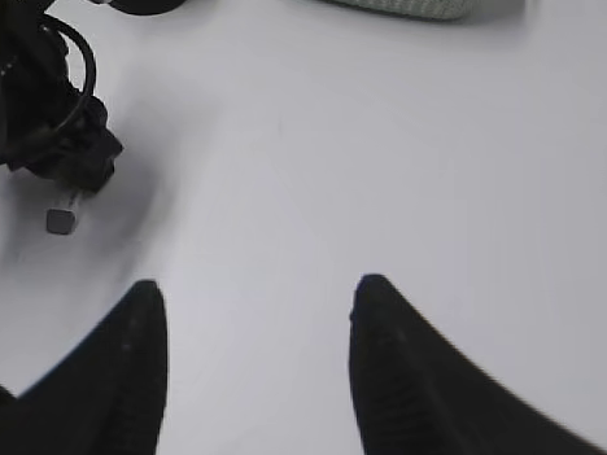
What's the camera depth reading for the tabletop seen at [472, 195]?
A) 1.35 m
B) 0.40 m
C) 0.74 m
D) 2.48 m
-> B)
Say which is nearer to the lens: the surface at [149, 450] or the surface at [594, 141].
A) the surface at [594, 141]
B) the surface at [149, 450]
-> B)
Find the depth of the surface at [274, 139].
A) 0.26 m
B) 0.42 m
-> B)
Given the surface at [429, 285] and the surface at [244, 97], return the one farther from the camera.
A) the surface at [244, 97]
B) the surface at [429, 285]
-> A)
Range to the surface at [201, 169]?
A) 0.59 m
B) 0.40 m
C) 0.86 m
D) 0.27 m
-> B)
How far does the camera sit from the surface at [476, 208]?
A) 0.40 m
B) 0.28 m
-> A)
